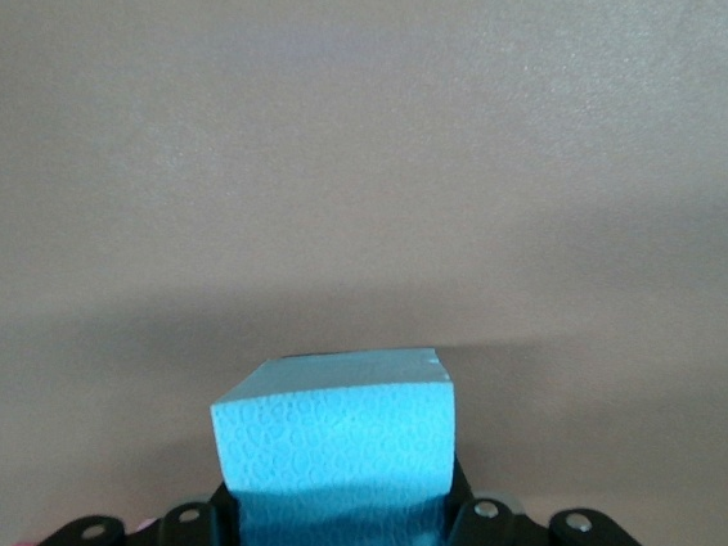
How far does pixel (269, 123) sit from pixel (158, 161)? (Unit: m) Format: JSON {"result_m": 0.042}
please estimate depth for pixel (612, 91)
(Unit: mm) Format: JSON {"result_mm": 154}
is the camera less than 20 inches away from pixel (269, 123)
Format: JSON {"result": true}
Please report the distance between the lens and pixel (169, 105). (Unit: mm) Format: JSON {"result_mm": 173}
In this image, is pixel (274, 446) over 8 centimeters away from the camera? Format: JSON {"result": true}
